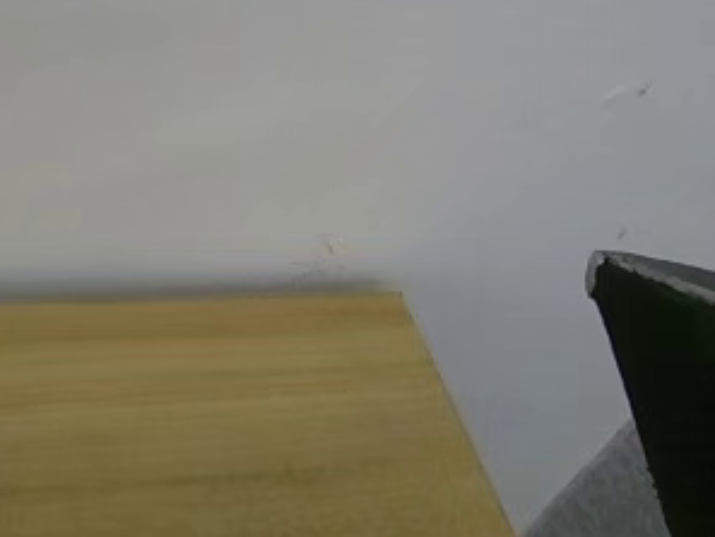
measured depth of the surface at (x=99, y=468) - 22.1 centimetres.
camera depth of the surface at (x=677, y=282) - 9.3 centimetres.
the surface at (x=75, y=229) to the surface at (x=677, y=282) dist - 19.8 centimetres.
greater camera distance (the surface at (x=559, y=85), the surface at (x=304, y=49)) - The surface at (x=559, y=85).
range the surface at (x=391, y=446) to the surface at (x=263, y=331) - 4.9 centimetres.
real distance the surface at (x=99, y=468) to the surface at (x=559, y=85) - 17.0 centimetres.
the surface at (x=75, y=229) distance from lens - 25.8 centimetres.
